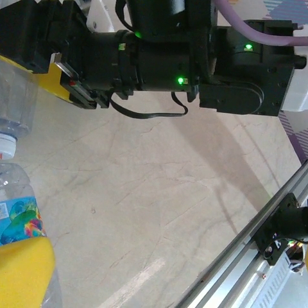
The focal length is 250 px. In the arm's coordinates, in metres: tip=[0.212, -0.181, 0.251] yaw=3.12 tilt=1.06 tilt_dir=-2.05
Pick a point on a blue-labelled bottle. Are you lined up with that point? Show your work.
Blue-labelled bottle: pixel (1, 218)
Going straight down, the gripper lands at: (39, 265)
Error right in the image ≈ -0.049 m
Error up in the image ≈ 0.032 m
Image right, in the arm's axes = (cos(yaw), sin(yaw)) = (cos(3.12), sin(3.12)) = (-1.000, 0.022)
Image up, in the arm's axes = (-sin(yaw), cos(yaw)) = (-0.022, -1.000)
Move = error right × image right + error up × image up = -0.049 × (-1.000, 0.022) + 0.032 × (-0.022, -1.000) = (0.048, -0.033) m
New position = tip + move = (0.212, -0.181) + (0.048, -0.033) = (0.260, -0.214) m
Length of the move = √(0.048² + (-0.033)²) = 0.058 m
Lined up (within 0.02 m)? 0.058 ≥ 0.02, so no
